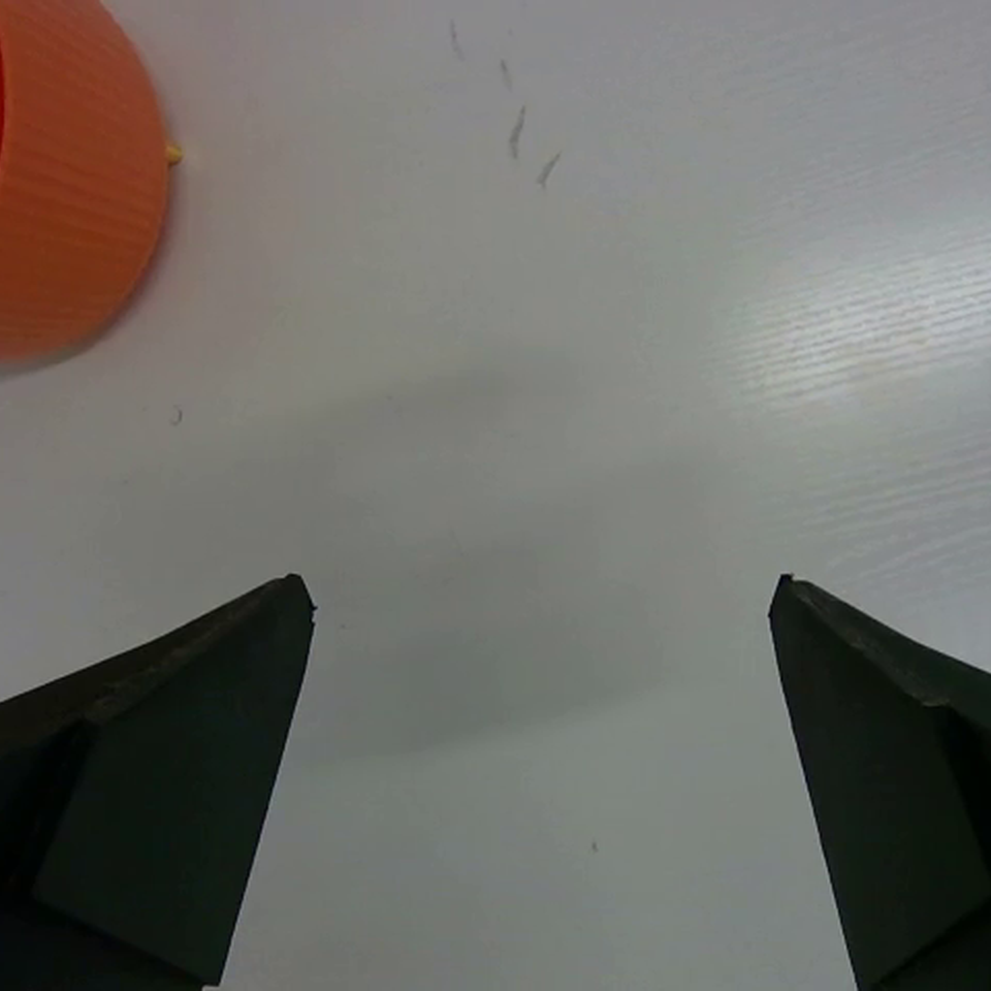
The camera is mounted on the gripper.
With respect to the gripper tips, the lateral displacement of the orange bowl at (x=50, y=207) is 14.5 centimeters left.
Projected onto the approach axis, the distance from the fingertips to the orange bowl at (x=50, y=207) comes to 13.4 centimeters.
